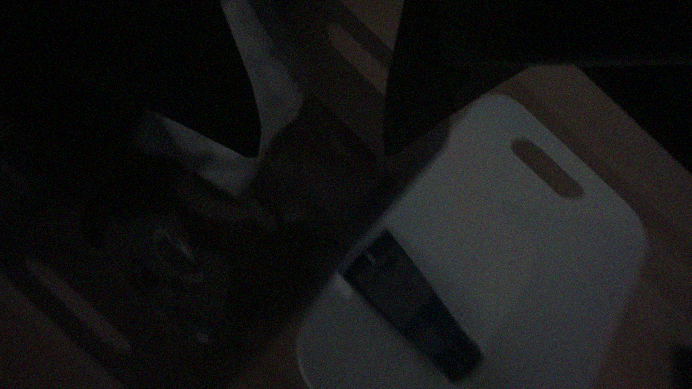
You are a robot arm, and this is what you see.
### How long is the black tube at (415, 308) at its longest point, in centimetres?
10.0

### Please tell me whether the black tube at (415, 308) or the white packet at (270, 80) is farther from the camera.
black tube

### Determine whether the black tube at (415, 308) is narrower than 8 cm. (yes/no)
Yes.

